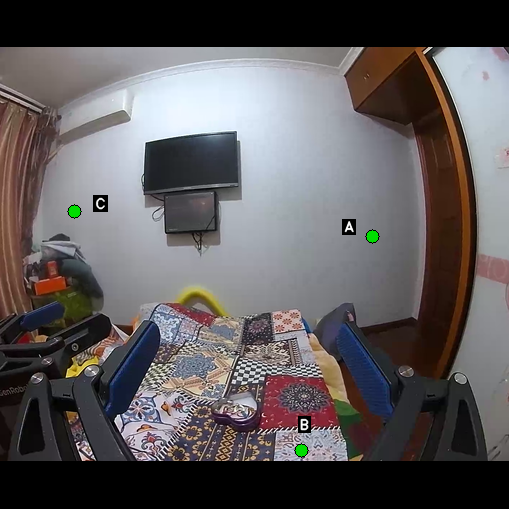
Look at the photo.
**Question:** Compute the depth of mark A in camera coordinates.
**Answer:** 5.6ft

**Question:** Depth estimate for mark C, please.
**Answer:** 5.0ft

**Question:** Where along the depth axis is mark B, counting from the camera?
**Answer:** 0.8ft

